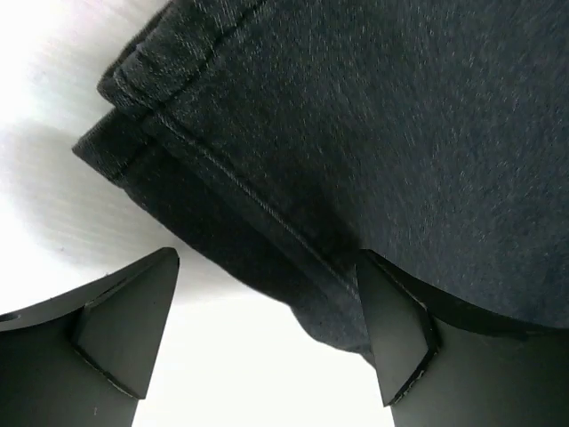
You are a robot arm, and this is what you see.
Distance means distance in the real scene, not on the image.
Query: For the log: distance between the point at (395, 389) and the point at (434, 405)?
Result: approximately 2.4 centimetres
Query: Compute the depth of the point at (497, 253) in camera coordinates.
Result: approximately 16.8 centimetres
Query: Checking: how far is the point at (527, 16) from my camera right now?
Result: approximately 11.2 centimetres
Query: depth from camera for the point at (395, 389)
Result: approximately 9.9 centimetres
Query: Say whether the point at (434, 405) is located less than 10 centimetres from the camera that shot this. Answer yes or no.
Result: yes
